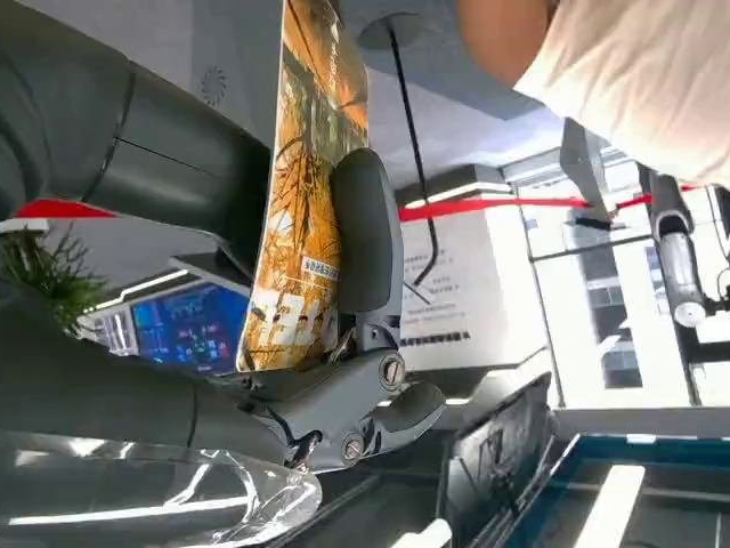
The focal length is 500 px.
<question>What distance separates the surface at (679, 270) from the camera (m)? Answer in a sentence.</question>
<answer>Its depth is about 1.64 m.</answer>
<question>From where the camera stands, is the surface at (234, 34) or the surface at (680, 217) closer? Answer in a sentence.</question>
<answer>The surface at (234, 34) sits closer.</answer>
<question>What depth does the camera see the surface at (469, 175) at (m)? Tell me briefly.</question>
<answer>5.93 m.</answer>
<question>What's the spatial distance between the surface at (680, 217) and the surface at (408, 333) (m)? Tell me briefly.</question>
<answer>About 4.67 m.</answer>
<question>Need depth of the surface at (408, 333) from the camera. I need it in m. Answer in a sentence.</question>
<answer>It's about 6.18 m away.</answer>
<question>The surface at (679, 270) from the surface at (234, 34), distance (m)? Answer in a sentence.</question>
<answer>It's about 1.52 m.</answer>
